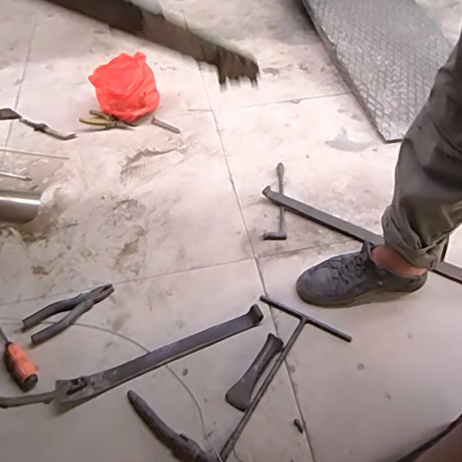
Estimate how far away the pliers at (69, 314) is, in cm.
93.5
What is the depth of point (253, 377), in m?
0.830
